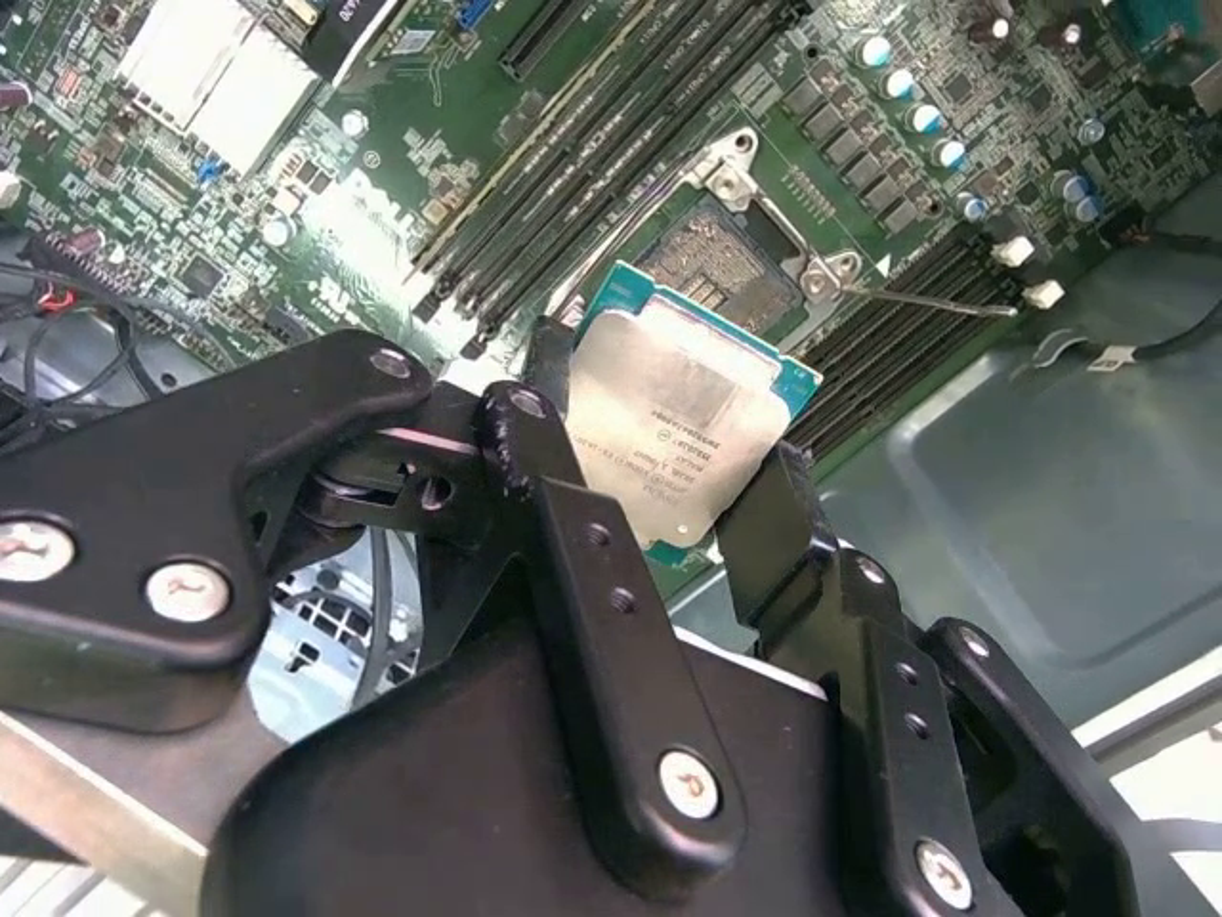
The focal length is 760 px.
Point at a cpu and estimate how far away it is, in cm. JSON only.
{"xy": [688, 430], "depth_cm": 13.9}
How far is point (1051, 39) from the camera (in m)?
0.23
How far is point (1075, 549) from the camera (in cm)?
20.6
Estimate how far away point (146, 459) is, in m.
0.07
